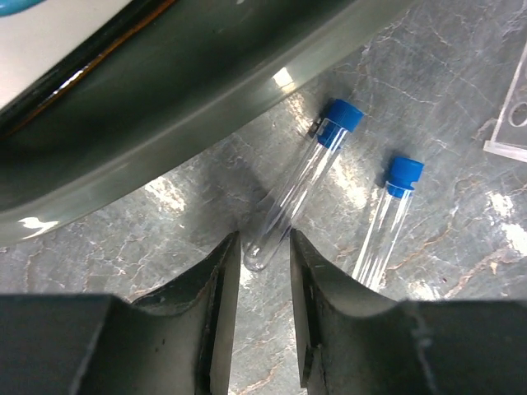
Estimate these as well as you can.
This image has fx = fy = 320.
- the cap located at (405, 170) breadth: 1cm
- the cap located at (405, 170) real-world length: 2cm
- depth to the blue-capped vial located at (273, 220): 15cm
